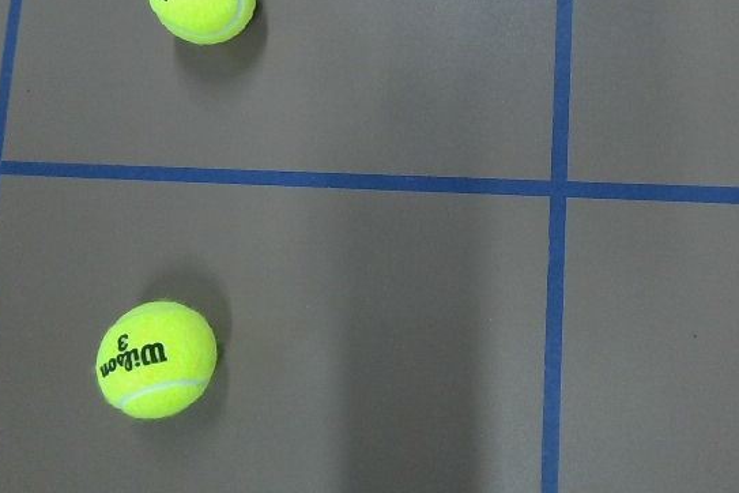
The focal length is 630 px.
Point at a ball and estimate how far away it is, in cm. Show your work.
Pixel: (157, 353)
Edges: (156, 301), (156, 417)
Span in the image = 417 - 301 = 116 px
True span: about 6.6 cm
Distance = focal length * true span / span in the image = 630 * 6.6 / 116 = 35.8 cm
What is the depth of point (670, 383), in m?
0.374
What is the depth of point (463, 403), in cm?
39.0
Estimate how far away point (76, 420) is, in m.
0.427
